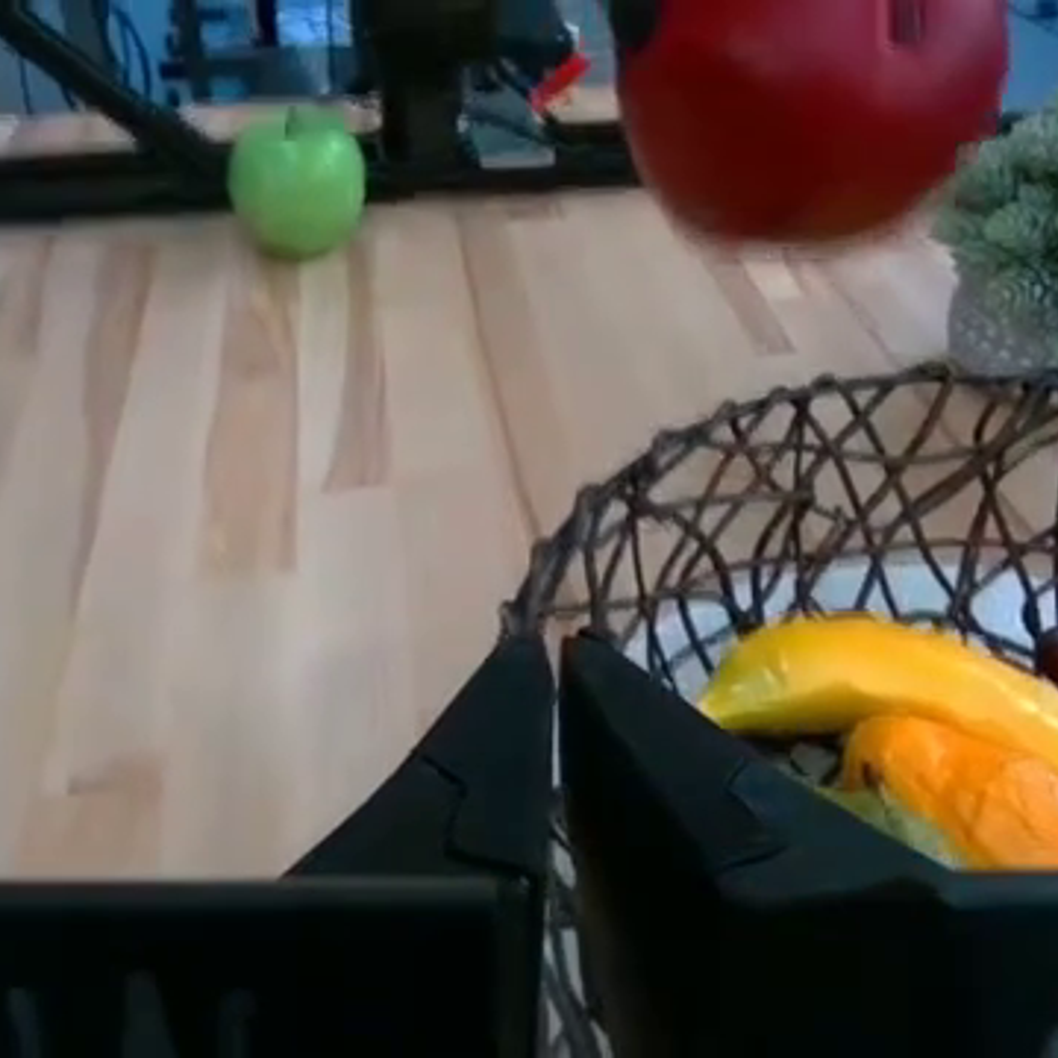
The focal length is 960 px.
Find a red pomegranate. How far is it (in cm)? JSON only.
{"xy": [809, 104], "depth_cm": 18.3}
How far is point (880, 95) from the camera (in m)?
0.182
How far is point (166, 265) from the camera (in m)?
0.579
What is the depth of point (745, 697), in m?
0.294
